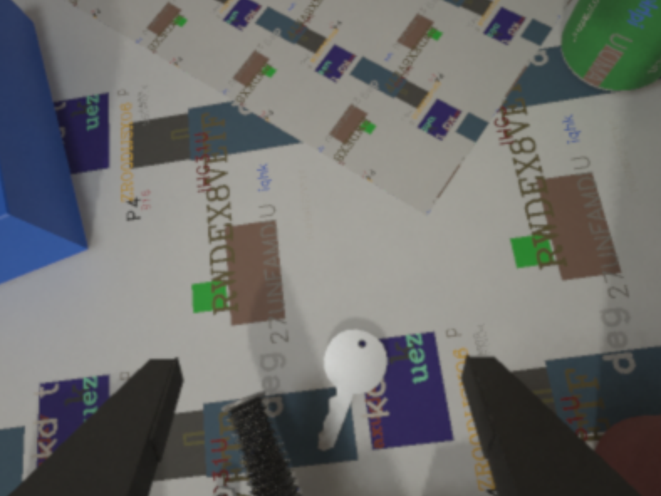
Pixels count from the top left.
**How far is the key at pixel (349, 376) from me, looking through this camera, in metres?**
0.218 m

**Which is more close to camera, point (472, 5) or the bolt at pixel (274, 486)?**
the bolt at pixel (274, 486)

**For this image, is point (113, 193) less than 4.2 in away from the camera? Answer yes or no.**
no

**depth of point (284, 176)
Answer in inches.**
9.8 in

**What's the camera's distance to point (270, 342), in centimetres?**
22.8 cm

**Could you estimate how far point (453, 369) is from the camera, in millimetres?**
217 mm

